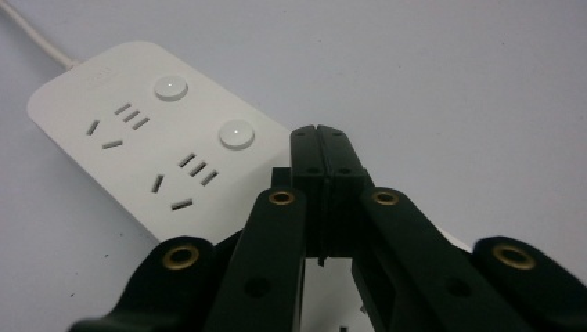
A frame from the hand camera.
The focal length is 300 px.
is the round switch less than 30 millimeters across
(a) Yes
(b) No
a
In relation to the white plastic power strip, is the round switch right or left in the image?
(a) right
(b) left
a
